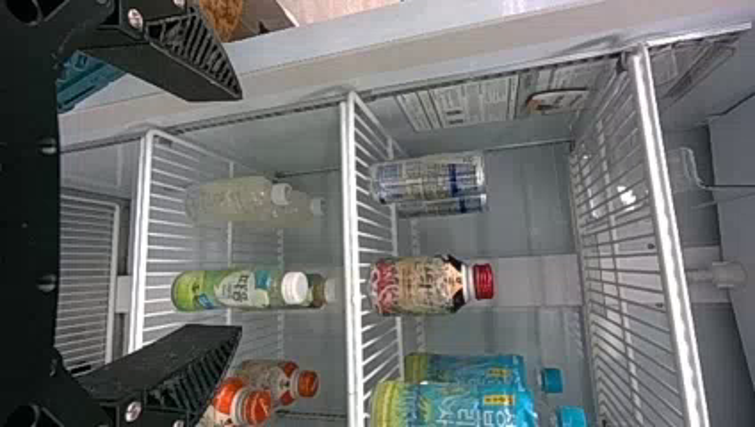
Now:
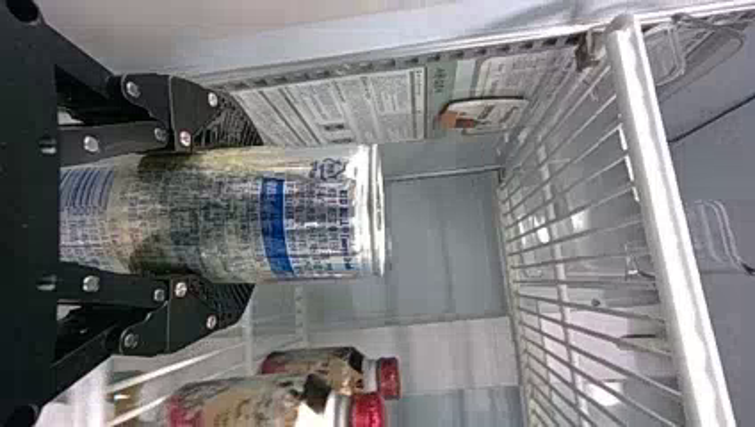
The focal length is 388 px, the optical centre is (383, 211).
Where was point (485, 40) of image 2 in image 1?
[556, 59]
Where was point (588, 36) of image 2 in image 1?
[622, 54]
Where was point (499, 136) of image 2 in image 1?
[570, 114]
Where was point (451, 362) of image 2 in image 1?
[529, 285]
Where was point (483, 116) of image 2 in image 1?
[557, 102]
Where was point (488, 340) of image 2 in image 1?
[559, 270]
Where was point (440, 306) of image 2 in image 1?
[522, 244]
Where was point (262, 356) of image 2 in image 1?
hidden
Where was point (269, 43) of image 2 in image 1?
[432, 69]
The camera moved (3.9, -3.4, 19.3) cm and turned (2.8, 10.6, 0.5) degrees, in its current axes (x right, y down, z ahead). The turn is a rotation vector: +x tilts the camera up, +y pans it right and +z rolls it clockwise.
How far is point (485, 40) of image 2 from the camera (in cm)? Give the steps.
In image 1: (556, 59)
Lens distortion: small
Without the rotation = (556, 59) rotated by (-2.8, -10.6, -0.5) degrees = (472, 88)
Parallax in y = 88 - 40 = 48 px
Pixels from centre = 88 - 211 = -123 px
Depth = (focal length × move down - pixels from centre × move ahead) / parallax = (388 × (-3.4) - (-123) × 19.3) / 48 = (-1319.2 - (-2373.9)) / 48 = 1054.7 / 48 = 22.0 cm
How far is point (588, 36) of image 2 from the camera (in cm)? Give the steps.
In image 1: (622, 54)
Lens distortion: small
Without the rotation = (622, 54) rotated by (-2.8, -10.6, -0.5) degrees = (528, 87)
Parallax in x = 528 - 588 = -60 px
Pixels from centre = 528 - 383 = 145 px
Depth = (focal length × move right - pixels from centre × move ahead) / parallax = (388 × 3.9 - 145 × 19.3) / (-60) = (1513.2 - 2798.5) / (-60) = -1285.3 / (-60) = 21.4 cm
